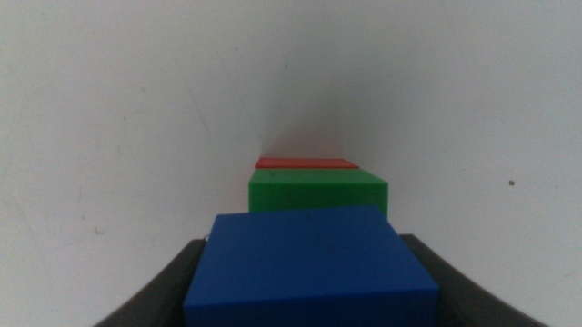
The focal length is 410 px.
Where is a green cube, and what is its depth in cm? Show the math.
Position in the image: (317, 193)
Endpoints: (249, 188), (386, 192)
Size in pixels = sqrt((386 - 249)^2 + (192 - 188)^2) = 137 px
Real size ≈ 5.2 cm
Depth = focal length * real size / size in pixels = 410 * 5.2 / 137 = 15.6 cm
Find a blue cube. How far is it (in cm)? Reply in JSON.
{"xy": [310, 267], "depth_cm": 11.9}
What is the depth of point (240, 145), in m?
0.243
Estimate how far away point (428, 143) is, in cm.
24.7
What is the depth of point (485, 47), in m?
0.242
